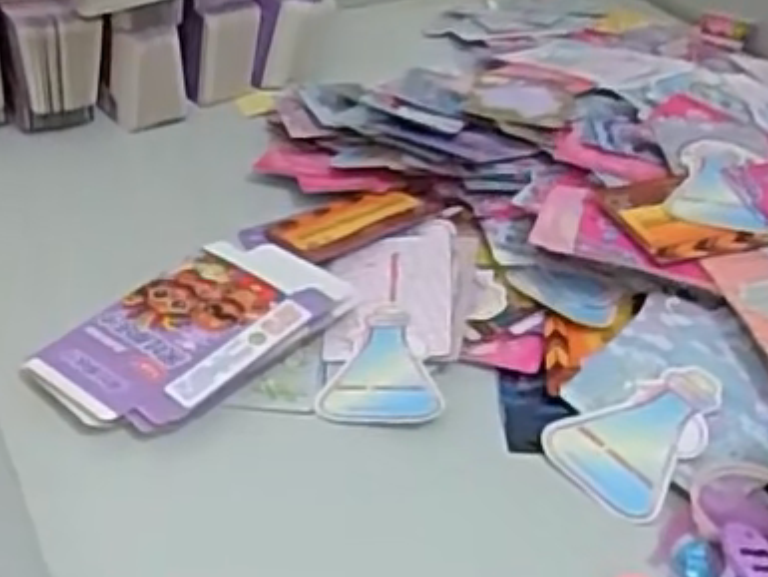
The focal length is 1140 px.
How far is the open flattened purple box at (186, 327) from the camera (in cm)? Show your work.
Opposite edges: (70, 413), (306, 261)
True size ~ 13.9 cm
Size in the image = sqrt((306 - 70)**2 + (413 - 261)**2) = 281 px
Distance = focal length * true size / size in the image = 1140 * 13.9 / 281 = 56.4 cm
